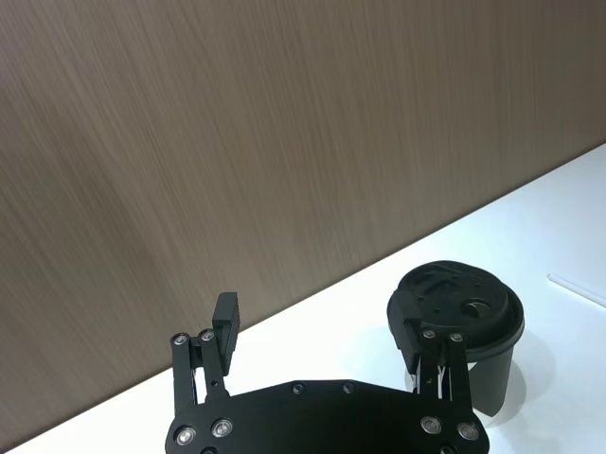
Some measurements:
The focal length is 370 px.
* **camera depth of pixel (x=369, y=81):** 43.3 cm
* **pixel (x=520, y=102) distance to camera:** 55.1 cm
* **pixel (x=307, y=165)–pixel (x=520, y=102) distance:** 36.1 cm
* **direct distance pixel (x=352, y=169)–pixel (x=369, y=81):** 10.4 cm
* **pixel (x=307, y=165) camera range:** 43.1 cm
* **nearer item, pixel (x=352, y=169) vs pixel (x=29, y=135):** pixel (x=29, y=135)
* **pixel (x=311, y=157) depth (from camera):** 43.0 cm
